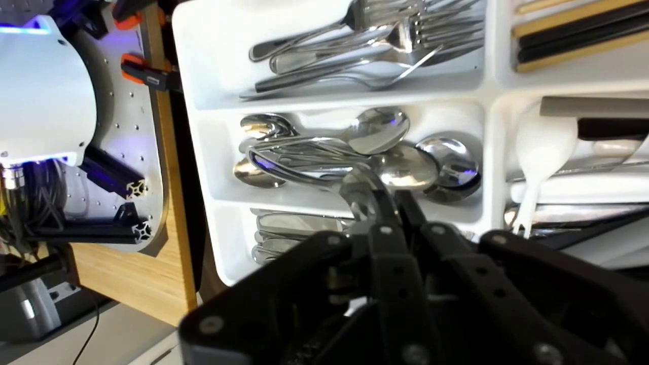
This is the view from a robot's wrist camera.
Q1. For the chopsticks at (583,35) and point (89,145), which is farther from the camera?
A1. point (89,145)

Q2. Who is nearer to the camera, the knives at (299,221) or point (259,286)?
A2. point (259,286)

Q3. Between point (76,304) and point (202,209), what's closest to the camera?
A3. point (202,209)

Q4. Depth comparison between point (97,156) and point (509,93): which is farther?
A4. point (97,156)

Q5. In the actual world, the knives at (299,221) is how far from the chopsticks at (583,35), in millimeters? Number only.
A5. 275

